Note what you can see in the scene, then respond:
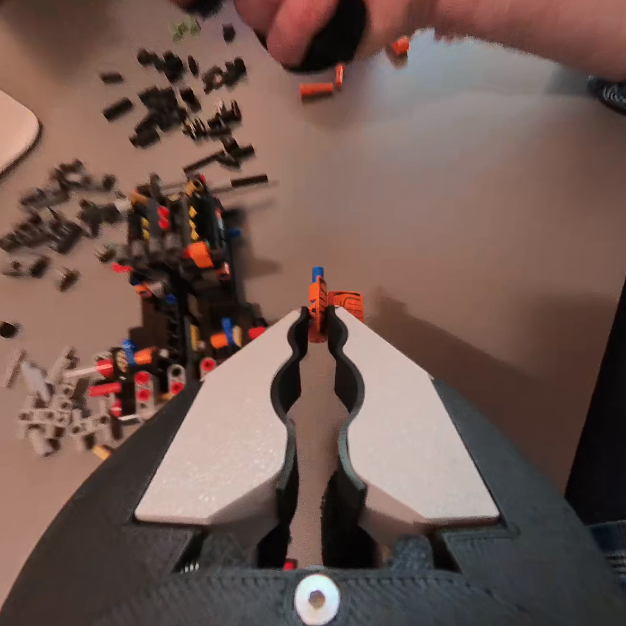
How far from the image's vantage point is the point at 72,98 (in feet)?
1.059

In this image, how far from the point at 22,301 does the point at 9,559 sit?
0.153 meters

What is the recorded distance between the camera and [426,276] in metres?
0.216

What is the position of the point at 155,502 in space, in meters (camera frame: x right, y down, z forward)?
(-0.028, 0.035, 0.063)

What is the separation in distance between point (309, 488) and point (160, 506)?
5.07 inches

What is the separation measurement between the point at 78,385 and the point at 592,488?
0.274 metres

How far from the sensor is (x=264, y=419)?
0.081 m

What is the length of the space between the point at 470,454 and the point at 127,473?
0.069 metres

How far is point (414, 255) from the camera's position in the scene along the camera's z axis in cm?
22.3

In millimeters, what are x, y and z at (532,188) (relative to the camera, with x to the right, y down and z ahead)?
(136, -75, 231)

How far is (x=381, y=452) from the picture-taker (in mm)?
72

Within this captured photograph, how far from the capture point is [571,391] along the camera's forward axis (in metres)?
0.179

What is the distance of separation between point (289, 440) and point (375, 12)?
0.217m

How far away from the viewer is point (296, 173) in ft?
0.856

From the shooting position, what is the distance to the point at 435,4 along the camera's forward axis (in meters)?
0.204

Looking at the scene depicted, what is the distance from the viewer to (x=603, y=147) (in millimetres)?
237

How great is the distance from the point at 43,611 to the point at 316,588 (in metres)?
0.039

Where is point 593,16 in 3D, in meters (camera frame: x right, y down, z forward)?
(0.142, -0.147, 0.197)
